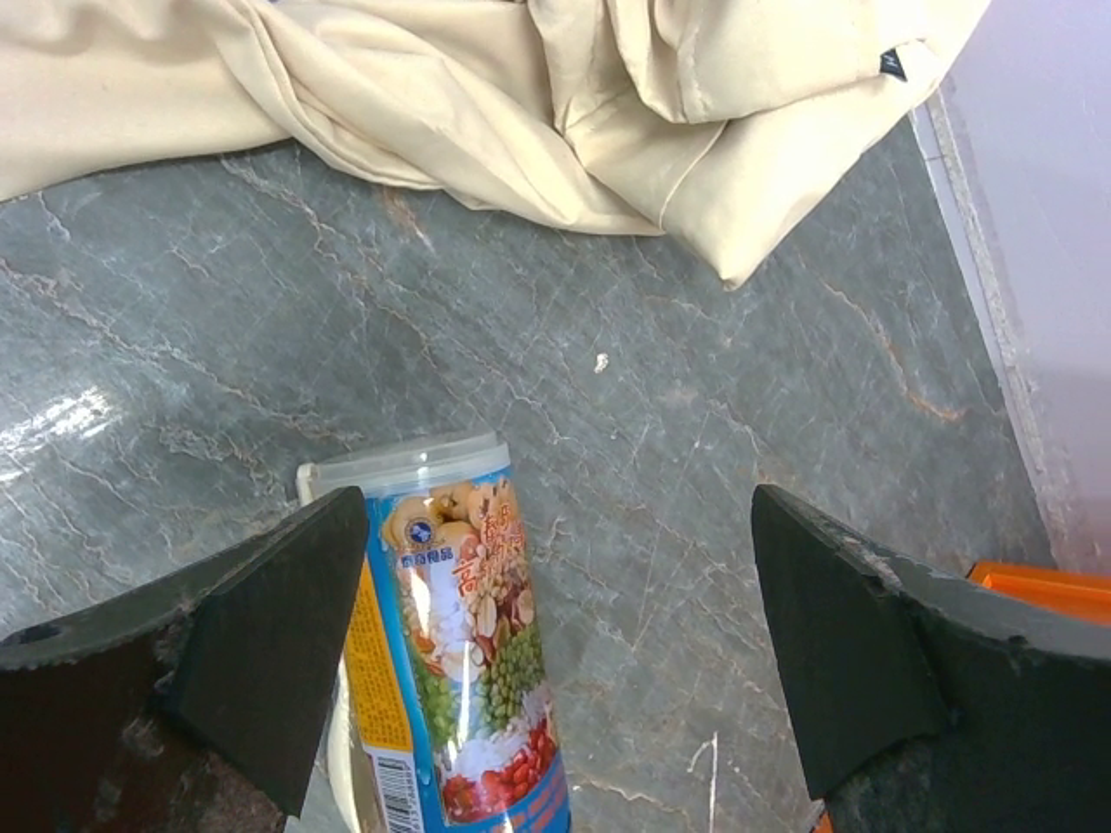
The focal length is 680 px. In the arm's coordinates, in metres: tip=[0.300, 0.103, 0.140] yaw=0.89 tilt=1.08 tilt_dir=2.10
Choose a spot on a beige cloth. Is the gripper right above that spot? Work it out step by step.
Beige cloth: pixel (700, 120)
Where the gripper would land: (436, 495)
Offset right in the image ≈ 0.091 m
Offset up in the image ≈ 0.135 m
Image right, in the arm's axes = (cos(yaw), sin(yaw)) = (cos(0.89), sin(0.89)) = (0.629, 0.777)
Image up, in the arm's axes = (-sin(yaw), cos(yaw)) = (-0.777, 0.629)
Move = offset right * image right + offset up * image up = 0.091 * (0.629, 0.777) + 0.135 * (-0.777, 0.629) = (-0.048, 0.156) m
New position = tip + move = (0.300, 0.103) + (-0.048, 0.156) = (0.252, 0.259) m
Length of the move = sqrt((-0.048)^2 + 0.156^2) = 0.163 m
Lined up (within 0.02 m)? 0.163 >= 0.02, so no
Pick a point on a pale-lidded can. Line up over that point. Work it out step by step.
Pale-lidded can: pixel (448, 693)
Where the gripper would land: (436, 495)
Offset right in the image ≈ 0.006 m
Offset up in the image ≈ -0.060 m
Image right, in the arm's axes = (cos(yaw), sin(yaw)) = (cos(0.89), sin(0.89)) = (0.629, 0.777)
Image up, in the arm's axes = (-sin(yaw), cos(yaw)) = (-0.777, 0.629)
Move = offset right * image right + offset up * image up = 0.006 * (0.629, 0.777) + (-0.060) * (-0.777, 0.629) = (0.050, -0.033) m
New position = tip + move = (0.300, 0.103) + (0.050, -0.033) = (0.350, 0.070) m
Length of the move = sqrt(0.050^2 + (-0.033)^2) = 0.060 m
Lined up already (within 0.02 m)? 0.060 >= 0.02, so no
